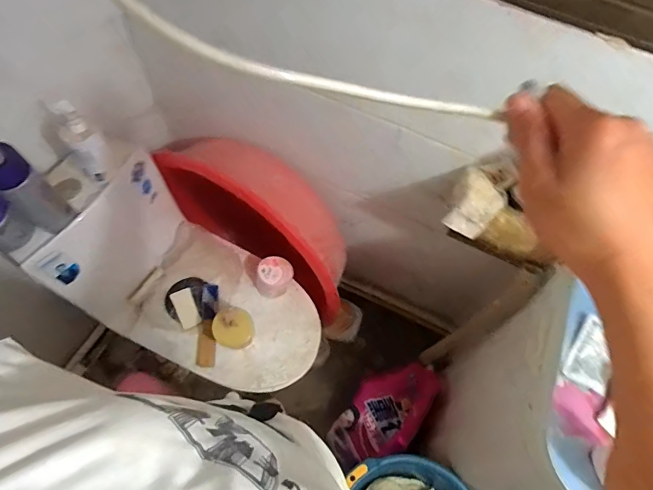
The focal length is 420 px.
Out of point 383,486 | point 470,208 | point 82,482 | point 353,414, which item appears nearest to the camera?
point 82,482

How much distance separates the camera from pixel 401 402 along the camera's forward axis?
1325 millimetres

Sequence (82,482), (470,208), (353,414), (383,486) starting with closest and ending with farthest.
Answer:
(82,482) → (470,208) → (383,486) → (353,414)

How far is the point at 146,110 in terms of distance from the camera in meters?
1.218

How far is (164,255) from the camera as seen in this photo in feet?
3.874

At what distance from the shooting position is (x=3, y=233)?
2.626 ft

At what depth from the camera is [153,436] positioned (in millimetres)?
265

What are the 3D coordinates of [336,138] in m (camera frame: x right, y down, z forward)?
(0.024, -0.266, 1.042)

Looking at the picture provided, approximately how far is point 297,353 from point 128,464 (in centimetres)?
88.2

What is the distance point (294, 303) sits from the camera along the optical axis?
115.0cm

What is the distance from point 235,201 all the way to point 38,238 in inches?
18.90

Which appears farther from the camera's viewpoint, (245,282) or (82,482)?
(245,282)

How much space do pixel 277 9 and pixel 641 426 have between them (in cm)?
81.7

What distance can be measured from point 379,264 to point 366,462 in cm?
68.2

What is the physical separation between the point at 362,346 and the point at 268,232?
0.616 metres

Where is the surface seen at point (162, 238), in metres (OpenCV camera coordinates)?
(-0.456, -0.017, 1.159)

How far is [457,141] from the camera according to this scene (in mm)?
927

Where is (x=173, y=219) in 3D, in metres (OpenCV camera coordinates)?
(-0.423, -0.072, 1.152)

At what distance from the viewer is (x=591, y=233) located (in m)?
0.225

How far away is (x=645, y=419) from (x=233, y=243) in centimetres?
111.6

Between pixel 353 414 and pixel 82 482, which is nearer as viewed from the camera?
pixel 82 482

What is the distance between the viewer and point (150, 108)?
121.2 centimetres
